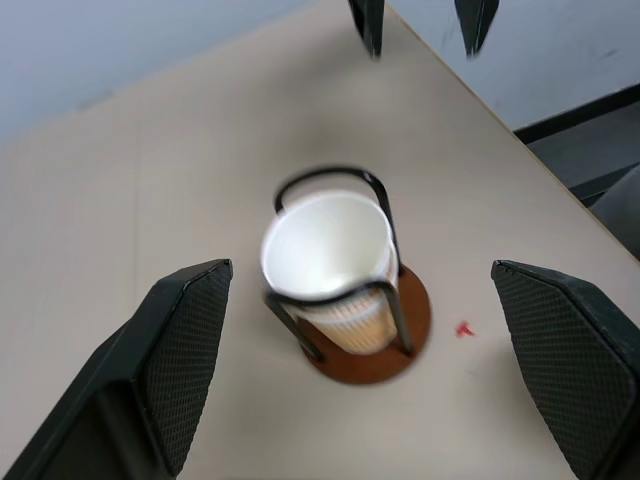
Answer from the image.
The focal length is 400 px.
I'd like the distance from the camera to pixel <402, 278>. 306 millimeters
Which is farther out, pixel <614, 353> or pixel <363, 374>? pixel <363, 374>
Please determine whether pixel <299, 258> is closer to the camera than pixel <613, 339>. no
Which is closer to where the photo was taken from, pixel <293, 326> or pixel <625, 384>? pixel <625, 384>
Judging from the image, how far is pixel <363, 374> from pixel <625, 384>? 232 millimeters
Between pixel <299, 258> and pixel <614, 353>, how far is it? 190 millimeters
